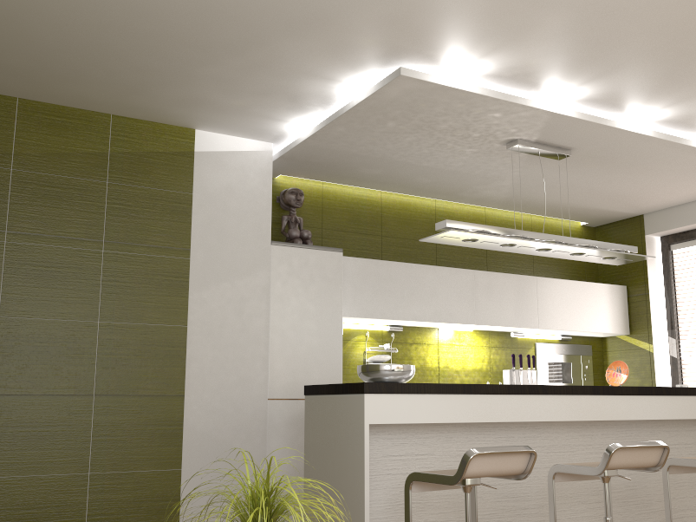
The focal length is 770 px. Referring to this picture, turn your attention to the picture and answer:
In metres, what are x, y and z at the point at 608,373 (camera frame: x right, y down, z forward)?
(1.79, 0.77, 5.24)

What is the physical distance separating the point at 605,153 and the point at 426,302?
1648mm

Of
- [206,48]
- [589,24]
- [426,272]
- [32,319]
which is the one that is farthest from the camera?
[426,272]

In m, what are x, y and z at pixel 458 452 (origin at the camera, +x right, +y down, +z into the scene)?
(0.59, 1.02, 4.11)

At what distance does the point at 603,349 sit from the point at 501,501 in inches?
126

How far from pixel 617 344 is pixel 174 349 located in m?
4.11

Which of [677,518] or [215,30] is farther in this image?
[677,518]

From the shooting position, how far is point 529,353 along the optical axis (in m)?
6.56

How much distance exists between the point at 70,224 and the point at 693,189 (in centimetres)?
454

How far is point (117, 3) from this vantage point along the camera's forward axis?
133 inches

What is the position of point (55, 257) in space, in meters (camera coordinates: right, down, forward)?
(-1.65, -0.02, 4.37)

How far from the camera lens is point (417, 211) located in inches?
245

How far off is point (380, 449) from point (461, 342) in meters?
2.49

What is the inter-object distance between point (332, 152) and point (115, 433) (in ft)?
7.21

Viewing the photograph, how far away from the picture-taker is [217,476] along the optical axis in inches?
182

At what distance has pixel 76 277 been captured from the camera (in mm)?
4408

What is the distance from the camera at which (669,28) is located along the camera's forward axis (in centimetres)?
356

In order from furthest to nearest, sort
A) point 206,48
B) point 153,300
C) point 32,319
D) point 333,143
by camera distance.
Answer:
point 333,143, point 153,300, point 32,319, point 206,48

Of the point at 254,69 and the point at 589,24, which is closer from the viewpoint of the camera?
the point at 589,24

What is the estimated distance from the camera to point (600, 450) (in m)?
4.60

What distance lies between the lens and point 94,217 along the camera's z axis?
451 cm

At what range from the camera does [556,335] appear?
22.1 feet

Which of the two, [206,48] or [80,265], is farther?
[80,265]
